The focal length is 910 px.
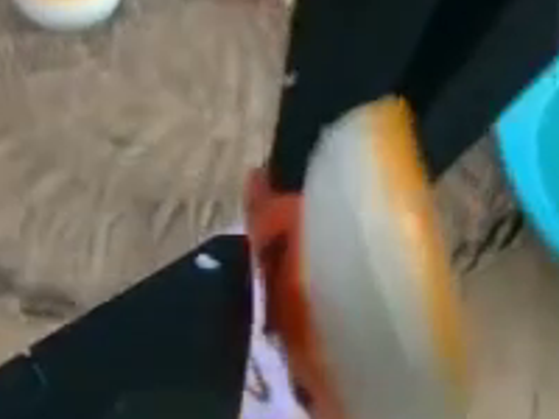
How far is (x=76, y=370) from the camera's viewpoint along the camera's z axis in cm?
7.6

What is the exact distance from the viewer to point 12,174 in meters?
0.397

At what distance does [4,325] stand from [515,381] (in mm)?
194

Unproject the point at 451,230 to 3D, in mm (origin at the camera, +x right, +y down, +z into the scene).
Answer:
(74, 9, 386)

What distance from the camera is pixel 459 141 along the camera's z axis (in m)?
0.119

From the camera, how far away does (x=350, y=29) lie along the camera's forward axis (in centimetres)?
11.3

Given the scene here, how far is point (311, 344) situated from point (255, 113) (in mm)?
310

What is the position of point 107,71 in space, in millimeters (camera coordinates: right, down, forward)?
(-77, -64, 430)

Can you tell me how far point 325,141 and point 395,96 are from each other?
1.1 cm

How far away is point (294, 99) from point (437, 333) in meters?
0.036

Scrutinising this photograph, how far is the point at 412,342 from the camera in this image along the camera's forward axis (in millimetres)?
110

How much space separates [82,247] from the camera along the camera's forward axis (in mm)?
379

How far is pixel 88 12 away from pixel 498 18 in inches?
13.84

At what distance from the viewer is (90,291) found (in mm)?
368

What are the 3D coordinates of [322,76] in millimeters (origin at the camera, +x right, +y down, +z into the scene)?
(6, -17, 117)

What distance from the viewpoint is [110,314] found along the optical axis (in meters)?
0.087

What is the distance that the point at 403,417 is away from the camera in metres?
0.114
